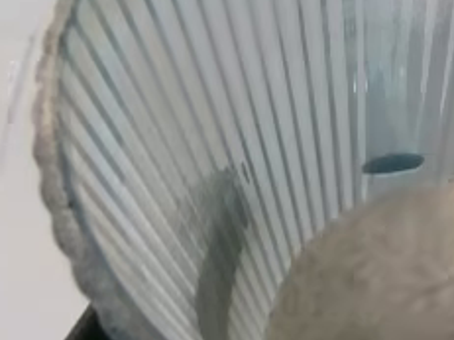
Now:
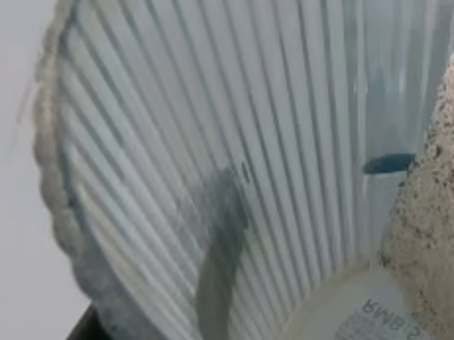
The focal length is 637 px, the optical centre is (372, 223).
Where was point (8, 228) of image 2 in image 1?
[6, 248]
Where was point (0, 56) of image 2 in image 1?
out of view
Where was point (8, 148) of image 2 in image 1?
out of view
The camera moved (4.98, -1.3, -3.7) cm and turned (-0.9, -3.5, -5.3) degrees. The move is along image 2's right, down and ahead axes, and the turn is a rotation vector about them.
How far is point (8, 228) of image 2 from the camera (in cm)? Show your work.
Match in image 1: (6, 248)
Lens distortion: small
With the camera's turn undone = (6, 248) rotated by (0.9, 3.5, 5.3) degrees = (56, 206)
Parallax in x = 56 − 8 = 48 px
Pixels from centre = 56 − 372 = -316 px
Depth = (focal length × move right − pixels from centre × move ahead) ÷ parallax = (637 × 4.98 − (-316) × (-3.7)) ÷ 48 = (3172.26 − 1169.2) ÷ 48 = 2003.06 ÷ 48 = 41.7 cm
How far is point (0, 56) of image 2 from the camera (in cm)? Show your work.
Match in image 1: out of view, so can't triangulate
Depth by eye ≈ 39.9 cm
